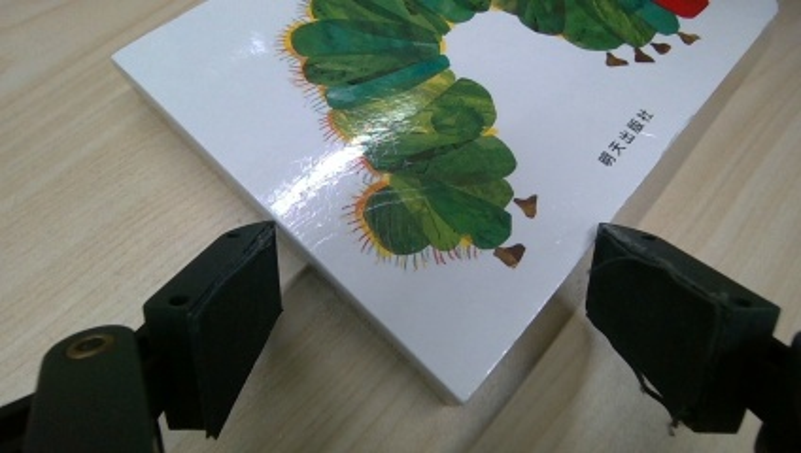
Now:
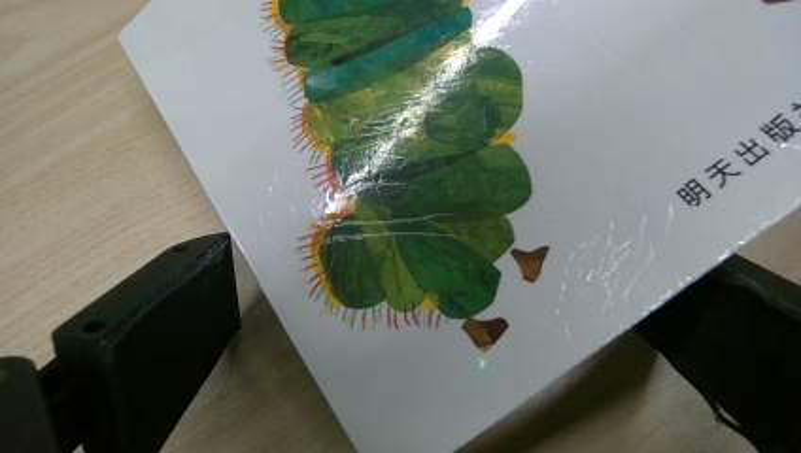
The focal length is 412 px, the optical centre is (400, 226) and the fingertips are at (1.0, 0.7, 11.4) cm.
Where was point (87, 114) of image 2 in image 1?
[93, 121]
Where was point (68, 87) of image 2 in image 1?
[68, 100]
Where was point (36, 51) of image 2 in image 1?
[25, 71]
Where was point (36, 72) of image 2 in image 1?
[29, 90]
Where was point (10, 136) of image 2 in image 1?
[16, 150]
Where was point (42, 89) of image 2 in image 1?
[39, 104]
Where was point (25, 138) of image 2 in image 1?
[33, 150]
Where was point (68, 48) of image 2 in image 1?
[59, 64]
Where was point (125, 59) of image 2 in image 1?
[121, 69]
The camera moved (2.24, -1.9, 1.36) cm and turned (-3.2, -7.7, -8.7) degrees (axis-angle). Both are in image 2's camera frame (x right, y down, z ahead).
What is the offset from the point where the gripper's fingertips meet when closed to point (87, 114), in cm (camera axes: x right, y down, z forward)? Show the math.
Same point in image 1: (93, 121)
Lens distortion: small
With the camera's turn undone = (93, 121) rotated by (3.2, 7.7, 8.7) degrees = (186, 67)
Parallax in x = 186 - 87 = 99 px
Pixels from centre = 186 - 400 = -214 px
Depth = (focal length × move right - pixels from centre × move ahead) / parallax = (412 × 2.24 - (-214) × 1.36) / 99 = (922.88 - (-291.04)) / 99 = 1213.92 / 99 = 12.3 cm
Right of the camera ≈ -9.5 cm
Down from the camera ≈ -3.4 cm
Offset = (right, down, depth) - fingertips = (-9.5, -3.4, 12.3) - (1.0, 0.7, 11.4) = (-10.5, -4.1, 0.9) cm
Would closing now pinch that exact spot? no
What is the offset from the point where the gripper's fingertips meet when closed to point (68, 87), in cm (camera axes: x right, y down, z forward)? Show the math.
Same point in image 1: (68, 100)
Lens distortion: small
With the camera's turn undone = (68, 100) rotated by (3.2, 7.7, 8.7) degrees = (167, 45)
Parallax in x = 167 - 68 = 99 px
Pixels from centre = 167 - 400 = -233 px
Depth = (focal length × move right - pixels from centre × move ahead) / parallax = (412 × 2.24 - (-233) × 1.36) / 99 = (922.88 - (-316.88)) / 99 = 1239.76 / 99 = 12.5 cm
Right of the camera ≈ -10.2 cm
Down from the camera ≈ -4.3 cm
Offset = (right, down, depth) - fingertips = (-10.2, -4.3, 12.5) - (1.0, 0.7, 11.4) = (-11.2, -5.0, 1.1) cm
Would closing now pinch that exact spot? no
